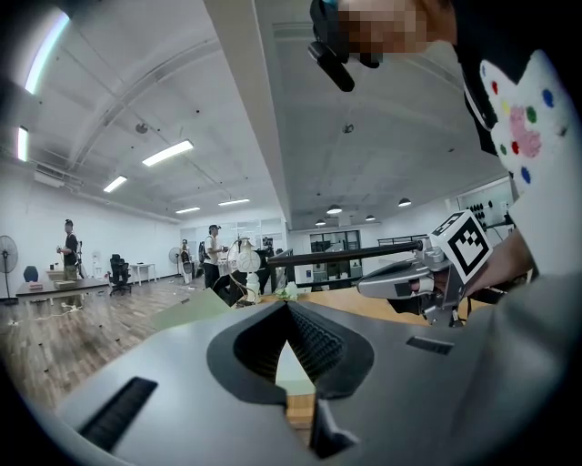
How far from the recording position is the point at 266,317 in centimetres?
8.0

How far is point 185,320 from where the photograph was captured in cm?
29.5

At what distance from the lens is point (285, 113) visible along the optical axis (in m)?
2.015

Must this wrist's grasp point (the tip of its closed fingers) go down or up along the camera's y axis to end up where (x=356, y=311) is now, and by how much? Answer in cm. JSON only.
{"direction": "down", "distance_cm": 31.7}

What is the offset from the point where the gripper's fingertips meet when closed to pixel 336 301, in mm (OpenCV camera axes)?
(267, 337, 601)

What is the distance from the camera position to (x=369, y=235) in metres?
6.266

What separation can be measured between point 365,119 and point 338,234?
16.674 feet

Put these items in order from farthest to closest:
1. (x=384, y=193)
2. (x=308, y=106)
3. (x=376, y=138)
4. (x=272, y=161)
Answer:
(x=384, y=193) > (x=376, y=138) > (x=308, y=106) > (x=272, y=161)

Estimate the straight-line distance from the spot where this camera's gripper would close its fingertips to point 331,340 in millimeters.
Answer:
54

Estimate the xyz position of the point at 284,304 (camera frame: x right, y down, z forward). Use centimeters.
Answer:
(-0.4, 5.6, 10.1)

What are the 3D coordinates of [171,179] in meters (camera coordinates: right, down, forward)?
(-3.847, -1.770, 3.487)

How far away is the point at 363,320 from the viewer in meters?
0.064

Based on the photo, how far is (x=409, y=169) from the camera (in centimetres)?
339.6

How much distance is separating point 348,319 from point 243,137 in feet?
12.358

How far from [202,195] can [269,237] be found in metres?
3.277

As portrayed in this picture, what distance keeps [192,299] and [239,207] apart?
558.2 centimetres

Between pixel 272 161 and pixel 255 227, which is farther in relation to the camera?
pixel 255 227

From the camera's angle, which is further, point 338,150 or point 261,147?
point 338,150

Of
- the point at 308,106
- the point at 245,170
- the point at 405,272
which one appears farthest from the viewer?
the point at 245,170

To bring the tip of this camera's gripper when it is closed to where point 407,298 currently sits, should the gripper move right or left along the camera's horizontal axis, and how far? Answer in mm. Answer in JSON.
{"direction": "right", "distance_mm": 154}

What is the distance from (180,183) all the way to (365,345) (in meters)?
5.658

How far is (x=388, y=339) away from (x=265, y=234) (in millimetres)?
5533

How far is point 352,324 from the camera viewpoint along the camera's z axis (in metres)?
0.062

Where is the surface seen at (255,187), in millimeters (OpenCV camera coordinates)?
(-1339, -1850, 5166)

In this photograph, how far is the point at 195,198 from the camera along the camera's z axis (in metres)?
5.044

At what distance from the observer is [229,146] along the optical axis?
298.1cm
